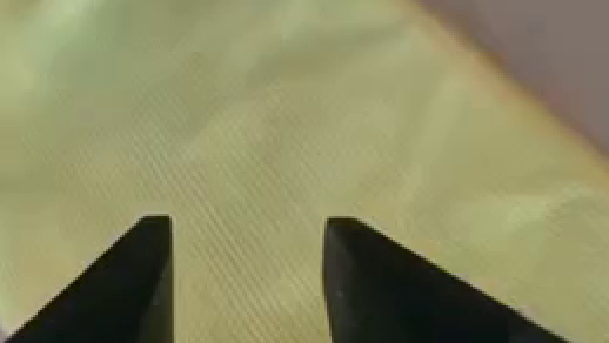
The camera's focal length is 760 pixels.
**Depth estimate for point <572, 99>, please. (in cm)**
Roughly 21 cm.

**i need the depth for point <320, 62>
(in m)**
Roughly 0.23 m.

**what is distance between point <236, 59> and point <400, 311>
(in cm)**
Roughly 16 cm.

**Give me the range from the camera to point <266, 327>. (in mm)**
Roughly 198 mm.

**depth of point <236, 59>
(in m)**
Roughly 0.23 m.

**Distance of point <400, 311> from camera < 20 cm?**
Yes.

